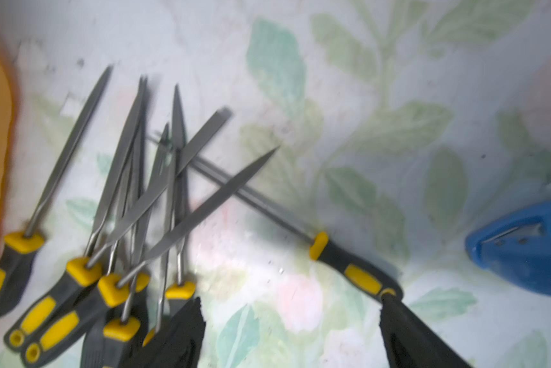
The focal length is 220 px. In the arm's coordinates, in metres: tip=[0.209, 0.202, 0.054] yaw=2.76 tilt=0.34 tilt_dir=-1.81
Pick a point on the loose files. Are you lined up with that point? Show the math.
Loose files: at (132, 190)
Where the gripper would land: (289, 254)
Error right in the picture ≈ -0.100 m
Error up in the picture ≈ 0.039 m
Picture right, in the arm's axes = (cos(yaw), sin(yaw)) = (cos(2.76), sin(2.76)) = (-0.928, 0.372)
Picture up, in the arm's axes = (-sin(yaw), cos(yaw)) = (-0.372, -0.928)
Move = error right · picture right + error up · picture up = -0.100 · (-0.928, 0.372) + 0.039 · (-0.372, -0.928) = (0.078, -0.073) m
New position = tip + move = (0.209, 0.202) + (0.078, -0.073) = (0.287, 0.129) m
Distance to move = √(0.078² + (-0.073)²) = 0.107 m
Lined up (within 0.02 m)? 0.107 ≥ 0.02, so no
